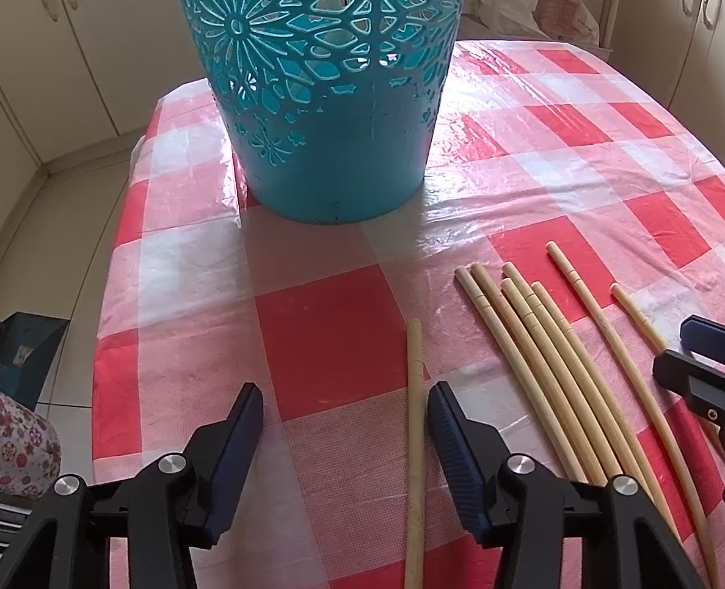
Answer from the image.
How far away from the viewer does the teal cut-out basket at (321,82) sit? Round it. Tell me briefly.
11 centimetres from the camera.
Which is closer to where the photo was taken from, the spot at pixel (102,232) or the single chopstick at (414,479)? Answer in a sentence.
The closer one is the single chopstick at (414,479).
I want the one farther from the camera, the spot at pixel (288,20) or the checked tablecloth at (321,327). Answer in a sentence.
The checked tablecloth at (321,327) is more distant.
